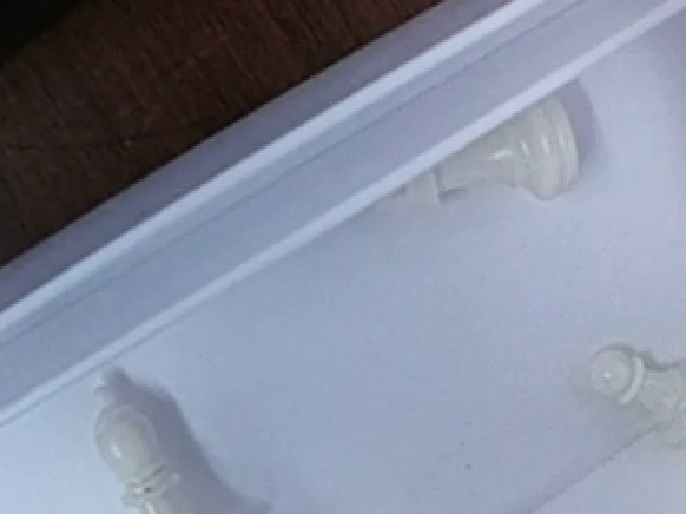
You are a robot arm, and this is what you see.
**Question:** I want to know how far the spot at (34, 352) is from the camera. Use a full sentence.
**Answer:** Looking through the camera, the spot at (34, 352) is about 83 mm away.

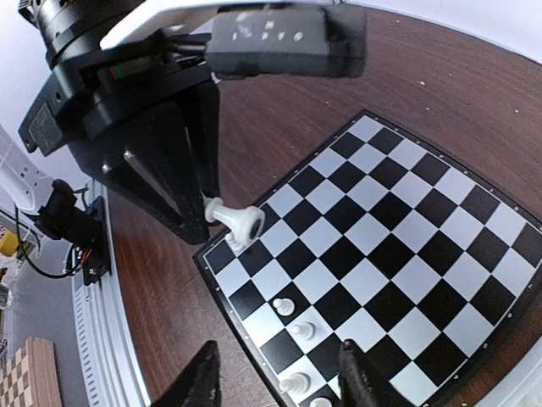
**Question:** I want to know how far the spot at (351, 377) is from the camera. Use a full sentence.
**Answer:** Looking through the camera, the spot at (351, 377) is about 79 mm away.

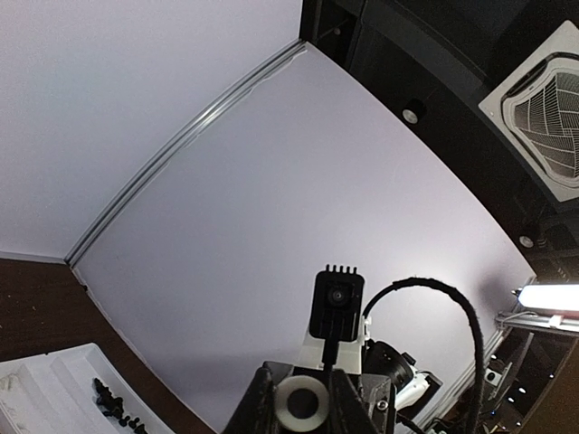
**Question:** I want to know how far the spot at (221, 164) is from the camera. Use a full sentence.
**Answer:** Looking through the camera, the spot at (221, 164) is about 783 mm away.

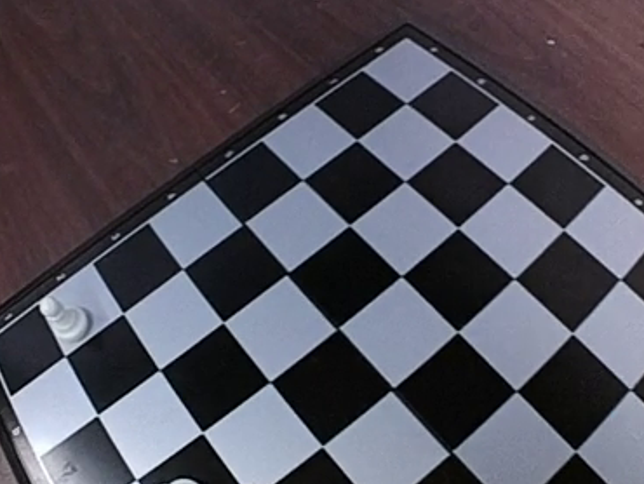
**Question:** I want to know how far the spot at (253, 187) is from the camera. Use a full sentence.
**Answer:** Looking through the camera, the spot at (253, 187) is about 260 mm away.

